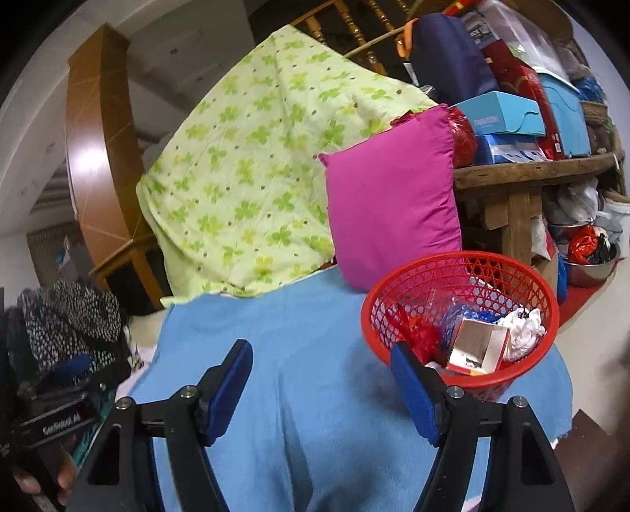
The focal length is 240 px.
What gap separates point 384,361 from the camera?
0.203 m

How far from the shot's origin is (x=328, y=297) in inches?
26.24

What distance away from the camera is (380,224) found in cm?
45.2

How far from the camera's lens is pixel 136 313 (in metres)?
1.045

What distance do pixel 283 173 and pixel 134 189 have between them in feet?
2.893

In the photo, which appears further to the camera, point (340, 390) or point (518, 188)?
point (518, 188)

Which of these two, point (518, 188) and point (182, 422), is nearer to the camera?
point (182, 422)

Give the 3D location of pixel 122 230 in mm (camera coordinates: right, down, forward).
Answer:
(-1000, -243, 911)

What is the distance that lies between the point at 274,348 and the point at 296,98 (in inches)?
37.10

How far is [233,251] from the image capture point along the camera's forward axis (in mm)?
1068

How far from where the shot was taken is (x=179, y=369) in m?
0.564

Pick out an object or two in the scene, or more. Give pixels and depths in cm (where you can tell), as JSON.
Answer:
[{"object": "magenta cushion", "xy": [394, 221], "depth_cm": 42.3}, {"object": "red mesh basket", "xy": [461, 276]}, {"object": "small carton", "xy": [477, 347], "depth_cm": 18.0}]

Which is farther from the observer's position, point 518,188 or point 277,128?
point 277,128

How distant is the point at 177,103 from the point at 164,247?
281.9cm

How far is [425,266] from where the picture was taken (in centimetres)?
34.9

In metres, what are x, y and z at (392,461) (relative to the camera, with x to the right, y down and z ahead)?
(0.087, 0.218, 0.216)

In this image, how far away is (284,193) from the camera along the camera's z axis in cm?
110.1

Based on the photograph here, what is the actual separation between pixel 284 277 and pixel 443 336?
815 millimetres
